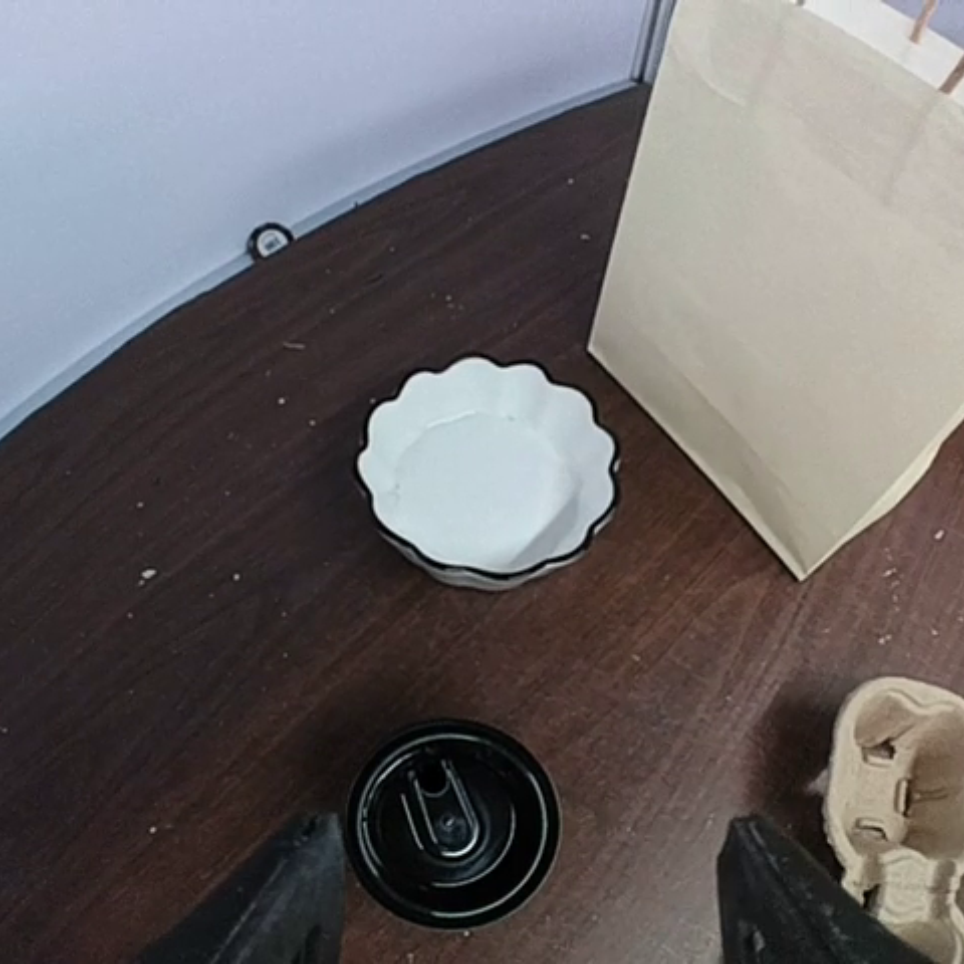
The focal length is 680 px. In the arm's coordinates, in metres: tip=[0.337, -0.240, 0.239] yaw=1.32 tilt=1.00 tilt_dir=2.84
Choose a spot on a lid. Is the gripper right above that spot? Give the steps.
Lid: at (452, 828)
Where the gripper would land: (494, 877)
Gap right in the image ≈ -0.019 m
Gap up in the image ≈ 0.020 m
Image right, in the arm's axes = (cos(yaw), sin(yaw)) = (cos(1.32), sin(1.32)) = (0.248, 0.969)
Image up, in the arm's axes = (-sin(yaw), cos(yaw)) = (-0.969, 0.248)
Move = gap right × image right + gap up × image up = -0.019 × (0.248, 0.969) + 0.020 × (-0.969, 0.248) = (-0.024, -0.013) m
Goal = tip + move = (0.337, -0.240) + (-0.024, -0.013) = (0.313, -0.253) m
Distance to move = √((-0.024)² + (-0.013)²) = 0.027 m
Lined up (within 0.02 m)? 0.027 ≥ 0.02, so no
